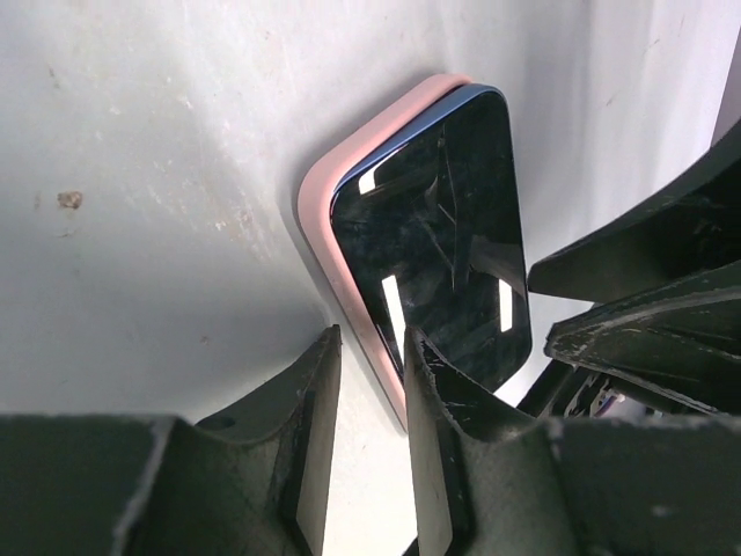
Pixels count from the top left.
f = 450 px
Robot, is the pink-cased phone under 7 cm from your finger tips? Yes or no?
yes
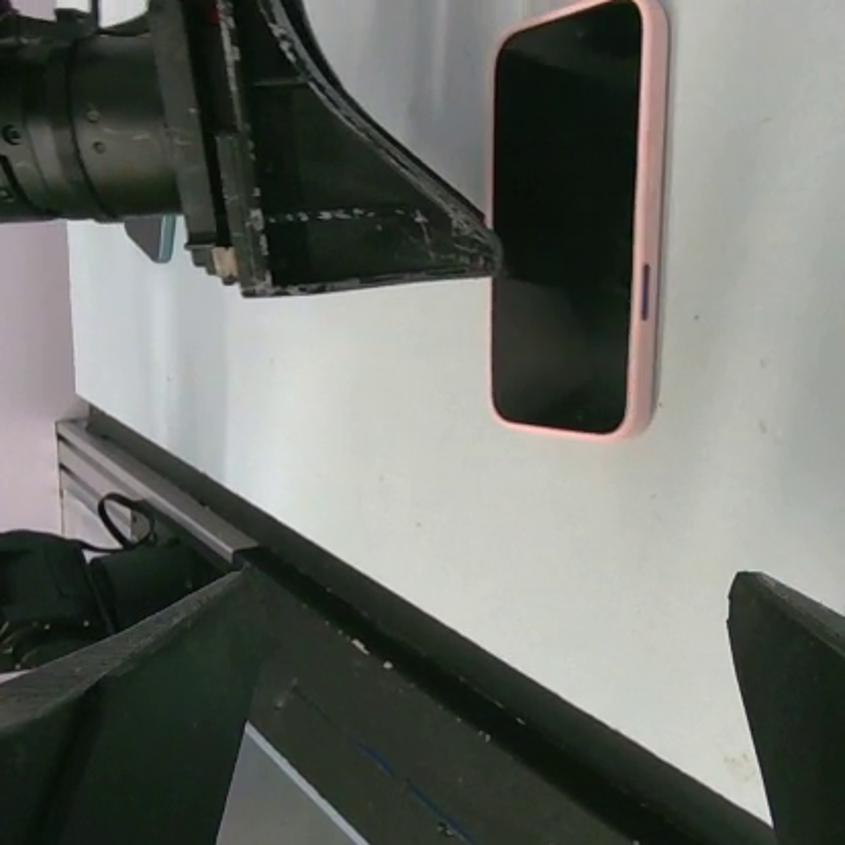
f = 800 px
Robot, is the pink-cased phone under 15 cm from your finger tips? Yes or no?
no
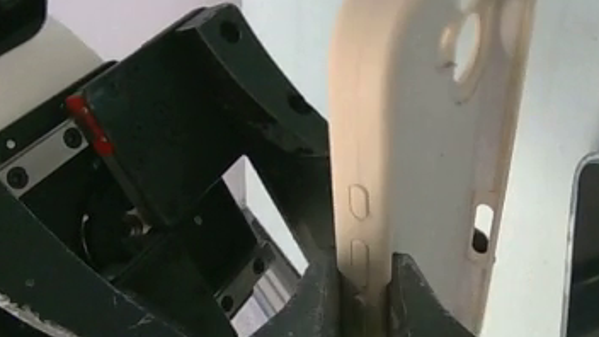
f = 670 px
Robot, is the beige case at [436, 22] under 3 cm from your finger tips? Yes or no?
no
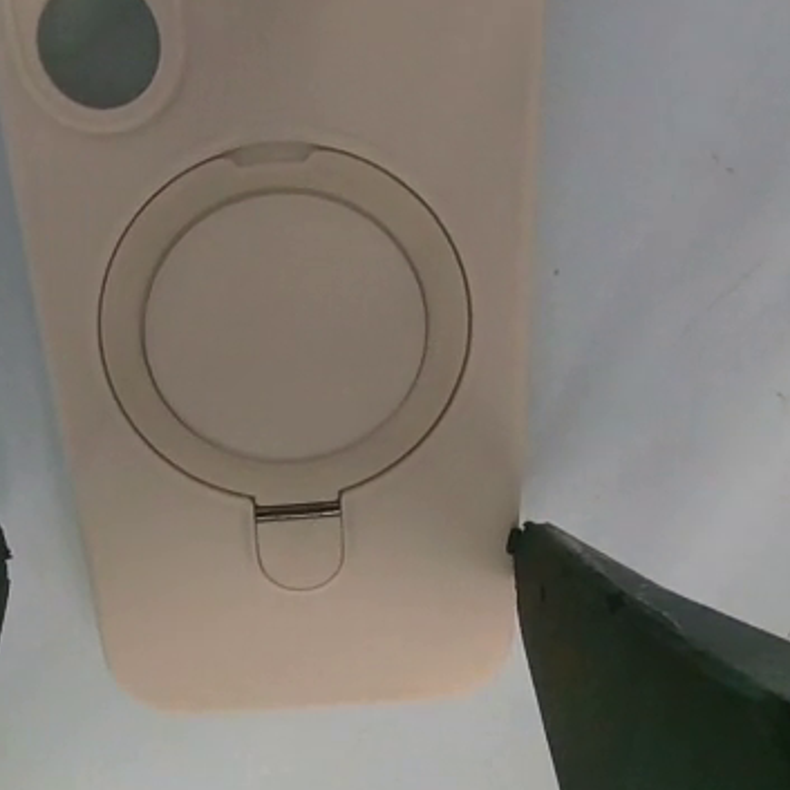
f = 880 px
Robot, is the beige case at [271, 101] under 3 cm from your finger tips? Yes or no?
no
